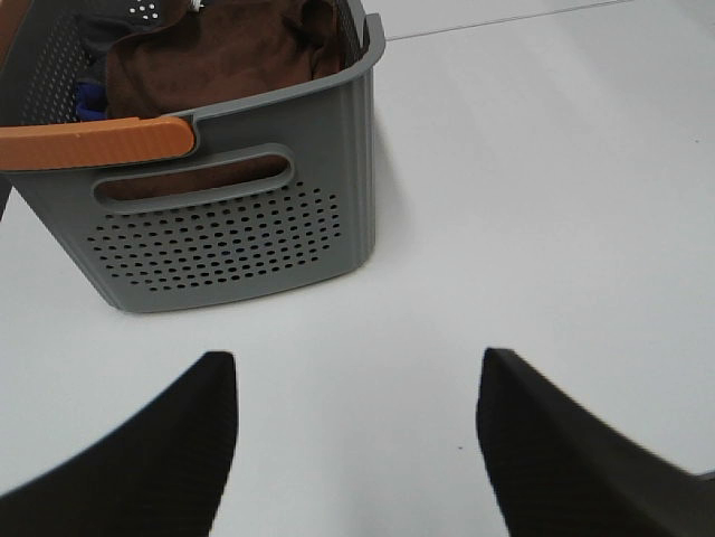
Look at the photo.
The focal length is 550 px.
front-most of point (580, 365), the towel near (223, 55): point (580, 365)
depth of point (423, 77): 65.6 centimetres
point (155, 518) depth estimate: 7.5 centimetres
